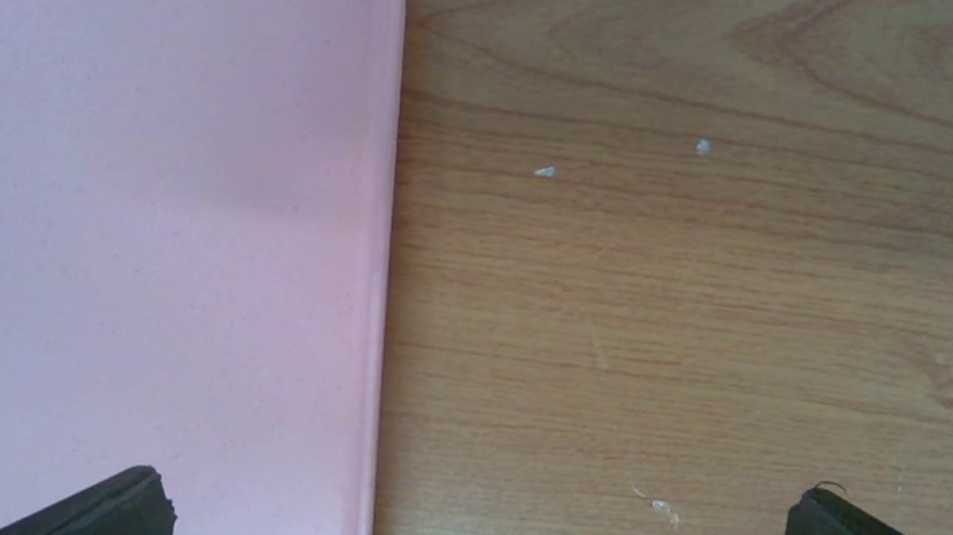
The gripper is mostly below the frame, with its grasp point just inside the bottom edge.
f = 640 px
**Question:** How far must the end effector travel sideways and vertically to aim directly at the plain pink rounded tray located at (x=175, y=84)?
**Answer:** 7.4 centimetres to the left, 5.1 centimetres up.

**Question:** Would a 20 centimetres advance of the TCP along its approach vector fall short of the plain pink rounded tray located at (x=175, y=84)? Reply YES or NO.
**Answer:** NO.

